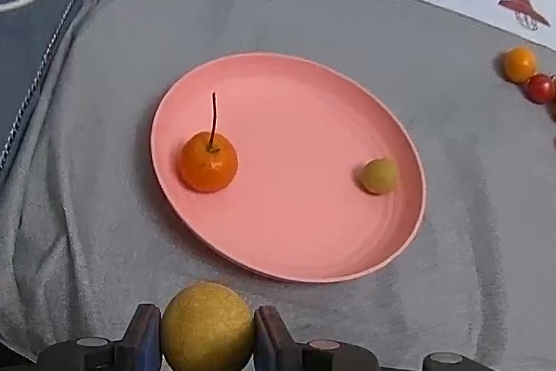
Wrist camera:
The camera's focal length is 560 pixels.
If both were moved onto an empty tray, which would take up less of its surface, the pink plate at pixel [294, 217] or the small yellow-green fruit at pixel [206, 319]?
the small yellow-green fruit
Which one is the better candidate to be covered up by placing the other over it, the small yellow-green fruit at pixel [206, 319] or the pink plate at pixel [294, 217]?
the small yellow-green fruit
